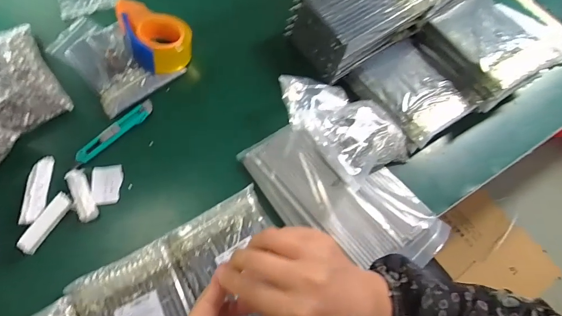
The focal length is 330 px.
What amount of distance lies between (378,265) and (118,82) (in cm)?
53.0

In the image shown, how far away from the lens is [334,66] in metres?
0.594

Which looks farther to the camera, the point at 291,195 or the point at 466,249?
the point at 466,249

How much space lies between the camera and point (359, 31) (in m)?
0.555

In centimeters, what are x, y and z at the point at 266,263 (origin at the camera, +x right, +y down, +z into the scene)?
(-1.0, 7.5, 24.1)

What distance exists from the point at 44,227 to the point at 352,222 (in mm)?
461

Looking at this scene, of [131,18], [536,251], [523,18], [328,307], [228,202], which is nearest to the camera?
[328,307]

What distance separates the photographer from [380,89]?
590mm

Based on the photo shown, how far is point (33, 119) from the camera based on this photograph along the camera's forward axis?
1.856 feet

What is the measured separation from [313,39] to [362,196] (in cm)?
29.7

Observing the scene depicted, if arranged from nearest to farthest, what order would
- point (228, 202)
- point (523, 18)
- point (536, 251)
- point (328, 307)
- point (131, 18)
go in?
point (328, 307), point (228, 202), point (131, 18), point (523, 18), point (536, 251)

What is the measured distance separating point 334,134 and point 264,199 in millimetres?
151

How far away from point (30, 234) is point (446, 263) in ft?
3.507

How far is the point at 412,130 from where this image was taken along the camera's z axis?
0.555m

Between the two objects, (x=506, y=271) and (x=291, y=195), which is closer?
(x=291, y=195)

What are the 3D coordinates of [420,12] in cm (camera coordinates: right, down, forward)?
(24.6, -25.6, 58.4)

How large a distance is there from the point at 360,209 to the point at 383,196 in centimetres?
4.1

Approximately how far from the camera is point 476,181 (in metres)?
0.560

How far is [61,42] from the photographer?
646 millimetres

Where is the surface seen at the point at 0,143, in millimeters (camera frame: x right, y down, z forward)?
(-450, -24, 529)

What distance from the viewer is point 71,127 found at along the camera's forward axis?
58.9 cm

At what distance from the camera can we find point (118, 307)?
45.7 centimetres

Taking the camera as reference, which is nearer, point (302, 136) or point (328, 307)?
point (328, 307)
